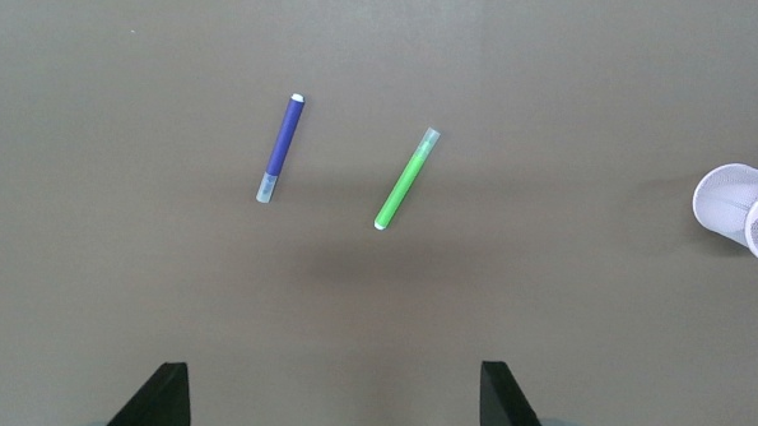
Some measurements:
In screen terms, is the purple pen at (296,101) up or down from the green pen at (412,168)?
Up.

Is the purple pen at (296,101) currently to the left of your hand?
Yes.

Please indicate whether the robot's gripper is to the left or right of the green pen at (412,168) in the image.
Left.

